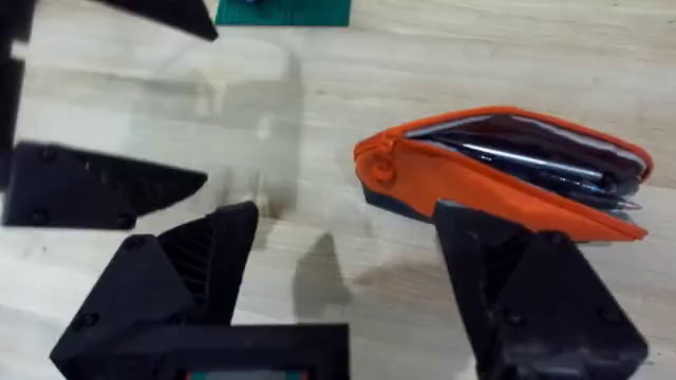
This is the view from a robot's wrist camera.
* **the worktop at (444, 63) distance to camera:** 41.0 cm
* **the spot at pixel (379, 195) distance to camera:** 36.8 cm
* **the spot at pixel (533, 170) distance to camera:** 32.7 cm
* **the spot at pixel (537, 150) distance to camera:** 33.2 cm
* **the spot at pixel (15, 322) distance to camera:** 38.8 cm
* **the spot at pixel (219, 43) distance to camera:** 45.4 cm
